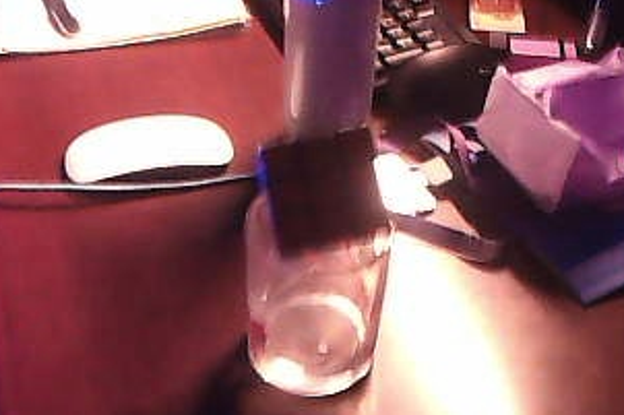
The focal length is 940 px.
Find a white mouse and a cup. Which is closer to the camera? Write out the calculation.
White mouse: at (131, 147), depth: about 66.5 cm
Cup: at (315, 298), depth: about 47.6 cm
Compare the depths: 47.6 < 66.5
Answer: cup
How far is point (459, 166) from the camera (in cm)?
68.0
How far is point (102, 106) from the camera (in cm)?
73.0
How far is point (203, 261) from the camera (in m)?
0.593
